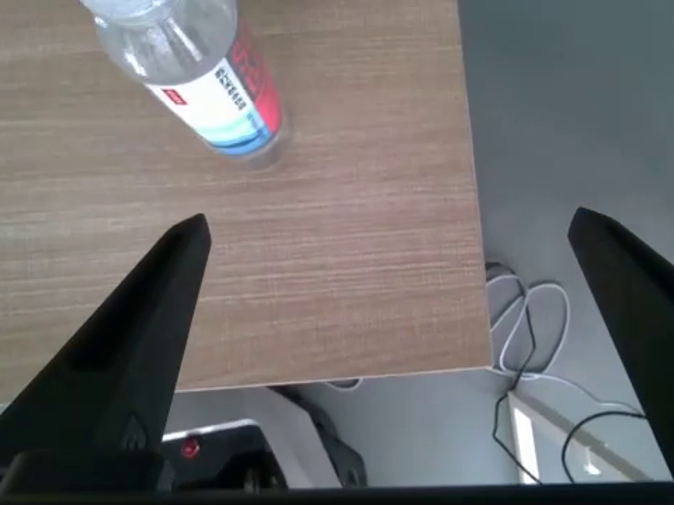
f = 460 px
Question: Tell me the distance between the camera and the surface at column 83, row 220. In inches, please. A rough figure will do. Tell me briefly.
Answer: 14 inches.

Question: What's the depth to the surface at column 68, row 170? In inches, please. A rough figure will do. Tell me briefly.
Answer: Approximately 14 inches.

Question: Does the gap between the lens and the surface at column 535, row 227 exceed 75 inches? Yes or no?
Answer: No.

Question: What is the distance between the surface at column 535, row 227 and the surface at column 586, row 300, measured point to point? In inches, please. A rough figure will do. Tell me briefly.
Answer: Straight line: 8 inches.

